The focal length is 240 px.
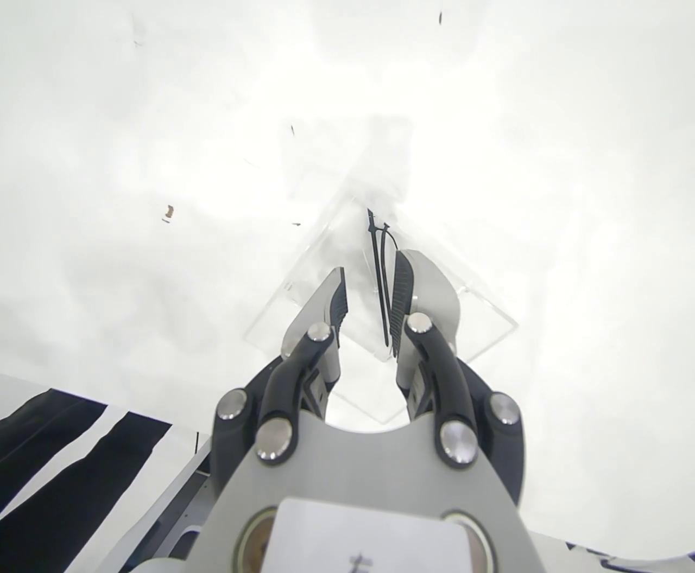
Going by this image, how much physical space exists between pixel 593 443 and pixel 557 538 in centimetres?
15.8

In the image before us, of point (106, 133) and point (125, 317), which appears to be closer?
point (106, 133)

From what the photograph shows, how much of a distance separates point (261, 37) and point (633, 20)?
15.1 cm

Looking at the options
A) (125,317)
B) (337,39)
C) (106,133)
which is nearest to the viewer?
(337,39)

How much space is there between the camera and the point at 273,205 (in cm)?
13.5

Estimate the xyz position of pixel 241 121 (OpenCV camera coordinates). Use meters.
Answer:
(-0.063, -0.072, 0.120)

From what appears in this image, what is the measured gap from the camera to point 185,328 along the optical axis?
0.176 m

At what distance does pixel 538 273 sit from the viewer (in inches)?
5.42

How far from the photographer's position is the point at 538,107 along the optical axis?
4.24 inches

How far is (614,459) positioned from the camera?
7.59 inches

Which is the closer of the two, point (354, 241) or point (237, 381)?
point (354, 241)

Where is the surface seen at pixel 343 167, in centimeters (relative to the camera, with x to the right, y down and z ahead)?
(-1.3, -5.1, 12.4)

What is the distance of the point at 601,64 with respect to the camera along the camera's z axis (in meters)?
0.100

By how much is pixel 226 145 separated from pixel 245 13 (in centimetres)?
5.4

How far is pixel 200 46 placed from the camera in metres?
0.109

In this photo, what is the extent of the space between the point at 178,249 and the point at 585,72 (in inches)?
8.91

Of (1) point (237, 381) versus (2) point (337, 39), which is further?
(1) point (237, 381)

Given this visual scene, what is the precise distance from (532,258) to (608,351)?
0.087m

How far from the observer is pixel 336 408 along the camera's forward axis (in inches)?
7.79

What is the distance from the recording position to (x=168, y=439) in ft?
4.900

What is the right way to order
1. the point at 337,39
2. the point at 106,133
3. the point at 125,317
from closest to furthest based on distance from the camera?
the point at 337,39
the point at 106,133
the point at 125,317

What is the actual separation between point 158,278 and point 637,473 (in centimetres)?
39.8

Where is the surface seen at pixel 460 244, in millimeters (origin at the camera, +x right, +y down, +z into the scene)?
(51, -13, 135)
